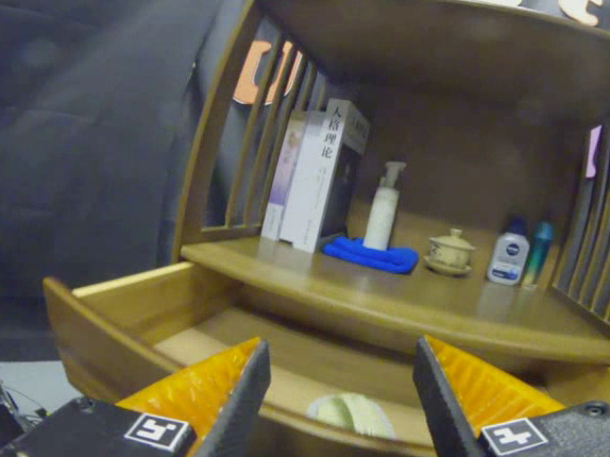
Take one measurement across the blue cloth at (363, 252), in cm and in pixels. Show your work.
Actual size ≈ 14.5 cm
Endpoints: (325, 244), (416, 264)
Size in pixels = sqrt((416 - 325)^2 + (264 - 244)^2) = 93 px
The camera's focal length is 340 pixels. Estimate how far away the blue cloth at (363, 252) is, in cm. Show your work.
Distance from the camera = focal length * actual size / size in pixels = 340 * 14.5 / 93 = 53.0 cm
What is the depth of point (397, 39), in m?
0.432
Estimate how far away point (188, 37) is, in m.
1.055
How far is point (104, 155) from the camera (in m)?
0.913
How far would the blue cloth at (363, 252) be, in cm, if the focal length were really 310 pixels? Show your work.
Distance from the camera = focal length * actual size / size in pixels = 310 * 14.5 / 93 = 48.3 cm
